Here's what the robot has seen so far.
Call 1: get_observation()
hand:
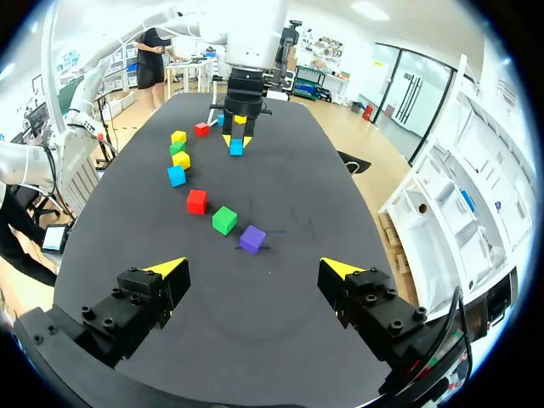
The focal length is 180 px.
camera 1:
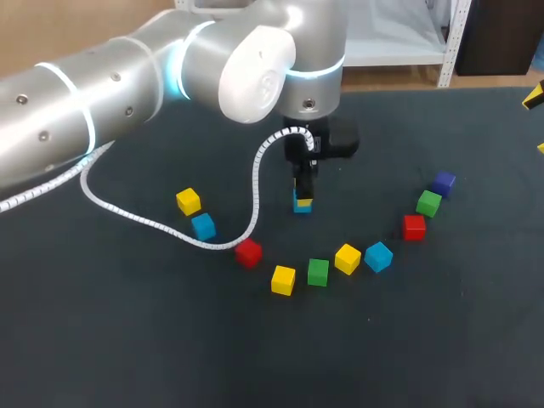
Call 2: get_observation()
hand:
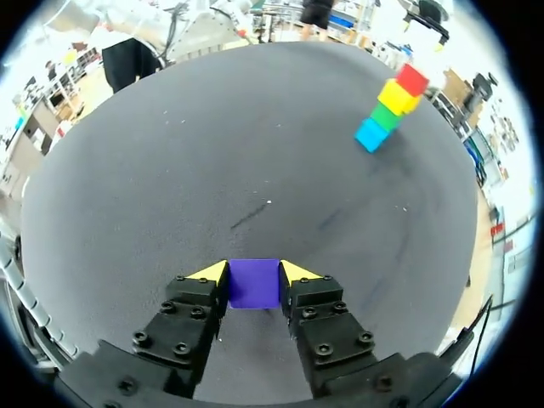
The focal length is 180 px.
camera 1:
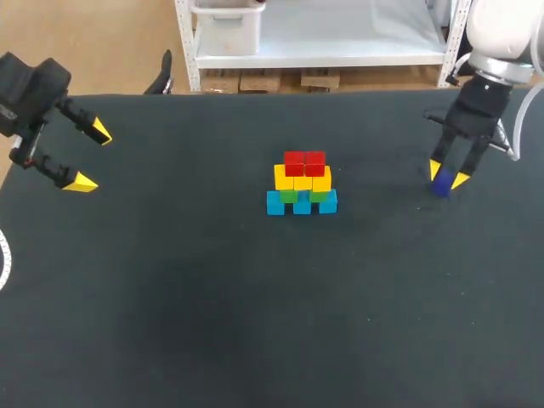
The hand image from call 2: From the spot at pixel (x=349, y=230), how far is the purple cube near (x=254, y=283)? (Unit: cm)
~10 cm
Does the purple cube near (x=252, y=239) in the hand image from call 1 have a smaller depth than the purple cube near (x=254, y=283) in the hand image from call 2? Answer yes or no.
No
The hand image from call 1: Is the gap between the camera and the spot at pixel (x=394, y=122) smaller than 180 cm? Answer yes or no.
No
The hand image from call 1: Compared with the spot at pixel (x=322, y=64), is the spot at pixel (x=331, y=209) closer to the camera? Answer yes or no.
Yes
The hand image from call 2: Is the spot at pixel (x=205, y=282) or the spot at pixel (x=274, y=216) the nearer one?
The spot at pixel (x=205, y=282)
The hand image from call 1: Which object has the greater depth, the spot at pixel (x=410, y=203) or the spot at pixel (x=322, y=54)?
The spot at pixel (x=322, y=54)
